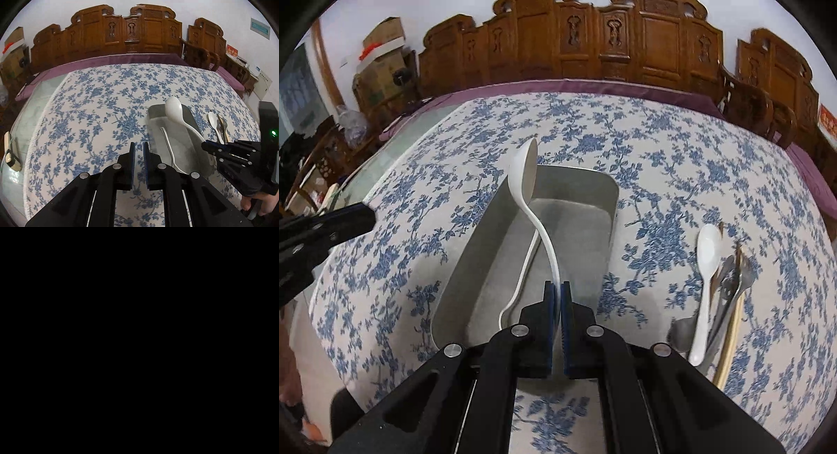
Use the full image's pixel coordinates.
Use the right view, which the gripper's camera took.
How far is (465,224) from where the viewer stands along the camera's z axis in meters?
0.267

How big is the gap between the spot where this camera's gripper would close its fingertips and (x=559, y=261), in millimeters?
91

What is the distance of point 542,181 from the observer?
244 millimetres

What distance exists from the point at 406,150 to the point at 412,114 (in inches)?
41.65

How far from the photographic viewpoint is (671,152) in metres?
0.311

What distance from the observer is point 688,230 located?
0.734 feet

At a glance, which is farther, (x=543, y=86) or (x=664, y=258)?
(x=543, y=86)

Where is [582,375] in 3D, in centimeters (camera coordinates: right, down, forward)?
(0.9, 5.1, 6.6)

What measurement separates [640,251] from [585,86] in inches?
36.70

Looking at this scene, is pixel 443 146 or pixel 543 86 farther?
pixel 543 86

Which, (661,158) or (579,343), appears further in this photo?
(661,158)

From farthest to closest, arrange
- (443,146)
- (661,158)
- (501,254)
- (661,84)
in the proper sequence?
(661,84) > (443,146) > (661,158) > (501,254)

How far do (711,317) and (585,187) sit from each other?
198mm

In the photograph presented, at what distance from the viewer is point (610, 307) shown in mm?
188

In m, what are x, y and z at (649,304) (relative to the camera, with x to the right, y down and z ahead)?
(0.088, 0.065, 0.184)

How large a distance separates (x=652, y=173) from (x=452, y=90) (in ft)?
5.317

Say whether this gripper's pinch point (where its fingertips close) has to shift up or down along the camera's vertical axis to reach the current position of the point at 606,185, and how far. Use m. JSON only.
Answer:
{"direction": "up", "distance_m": 0.089}

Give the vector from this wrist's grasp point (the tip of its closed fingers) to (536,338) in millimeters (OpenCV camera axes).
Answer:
(-9, 5, -50)

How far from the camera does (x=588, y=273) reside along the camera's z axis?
0.208 m

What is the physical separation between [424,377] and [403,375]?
20.0 centimetres

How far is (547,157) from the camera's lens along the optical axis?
1.068 ft

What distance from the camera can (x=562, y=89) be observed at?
2.708ft

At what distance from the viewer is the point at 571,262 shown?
21.7 cm

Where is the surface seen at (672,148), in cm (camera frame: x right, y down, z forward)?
(20.4, -15.3, 31.7)

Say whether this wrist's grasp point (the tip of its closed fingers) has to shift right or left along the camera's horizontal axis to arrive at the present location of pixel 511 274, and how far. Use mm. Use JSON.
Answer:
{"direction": "left", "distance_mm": 48}

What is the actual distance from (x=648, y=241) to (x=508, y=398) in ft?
0.699

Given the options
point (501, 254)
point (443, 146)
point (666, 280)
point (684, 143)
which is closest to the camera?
point (666, 280)
